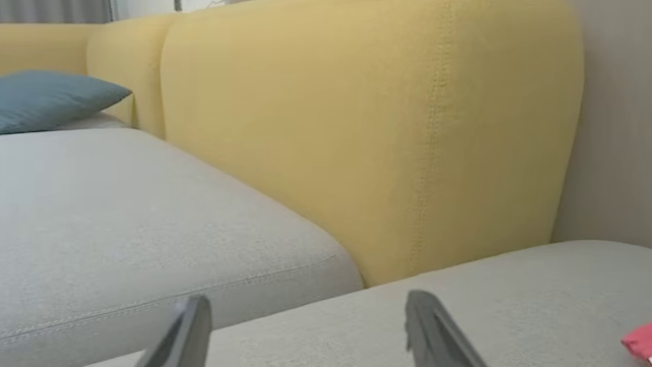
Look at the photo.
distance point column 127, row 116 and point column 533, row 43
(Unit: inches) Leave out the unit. 58.4
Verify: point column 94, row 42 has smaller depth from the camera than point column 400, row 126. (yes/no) No.
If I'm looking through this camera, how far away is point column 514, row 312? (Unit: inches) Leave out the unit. 16.0
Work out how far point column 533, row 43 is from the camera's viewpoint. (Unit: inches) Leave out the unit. 25.6
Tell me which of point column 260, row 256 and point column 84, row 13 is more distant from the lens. point column 84, row 13
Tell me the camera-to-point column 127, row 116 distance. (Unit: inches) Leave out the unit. 70.1
